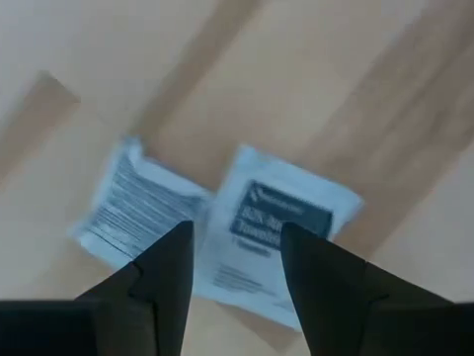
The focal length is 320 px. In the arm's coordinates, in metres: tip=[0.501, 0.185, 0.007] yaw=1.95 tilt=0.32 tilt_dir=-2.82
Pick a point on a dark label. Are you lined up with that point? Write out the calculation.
Dark label: at (270, 208)
Going straight down, the gripper lands at: (238, 230)
Error right in the image: about 0.012 m
Error up in the image: about 0.007 m
Image right, in the arm's axes = (cos(yaw), sin(yaw)) = (cos(1.95), sin(1.95)) = (-0.370, 0.929)
Image up, in the arm's axes = (-sin(yaw), cos(yaw)) = (-0.929, -0.370)
Move = error right * image right + error up * image up = 0.012 * (-0.370, 0.929) + 0.007 * (-0.929, -0.370) = (-0.011, 0.009) m
Goal = tip + move = (0.501, 0.185) + (-0.011, 0.009) = (0.490, 0.194) m
Length of the move = sqrt((-0.011)^2 + 0.009^2) = 0.014 m
Lined up (within 0.02 m)? 0.014 < 0.02, so yes
